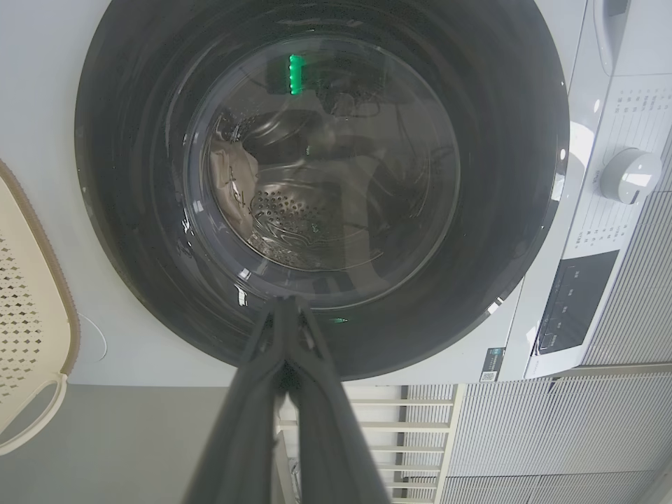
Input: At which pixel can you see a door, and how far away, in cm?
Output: (128, 175), 33.5 cm
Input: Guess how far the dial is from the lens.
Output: About 38.1 cm
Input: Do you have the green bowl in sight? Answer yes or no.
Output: No
